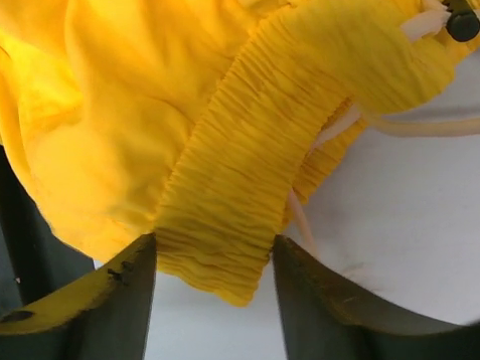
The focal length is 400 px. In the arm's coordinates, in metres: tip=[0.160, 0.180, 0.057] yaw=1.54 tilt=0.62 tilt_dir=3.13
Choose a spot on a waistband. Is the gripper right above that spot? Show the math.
Waistband: at (232, 187)
Going straight down, the gripper lands at: (213, 243)
Error right in the image: about 0.007 m
Error up in the image: about 0.021 m
Image right, in the arm's axes = (cos(yaw), sin(yaw)) = (cos(1.54), sin(1.54)) = (0.031, 1.000)
Image up, in the arm's axes = (-sin(yaw), cos(yaw)) = (-1.000, 0.031)
Move = error right * image right + error up * image up = 0.007 * (0.031, 1.000) + 0.021 * (-1.000, 0.031) = (-0.021, 0.008) m
Target = tip + move = (0.160, 0.180) + (-0.021, 0.008) = (0.139, 0.188) m
Distance to move = sqrt((-0.021)^2 + 0.008^2) = 0.022 m
Lined up (within 0.02 m)? 0.022 >= 0.02, so no
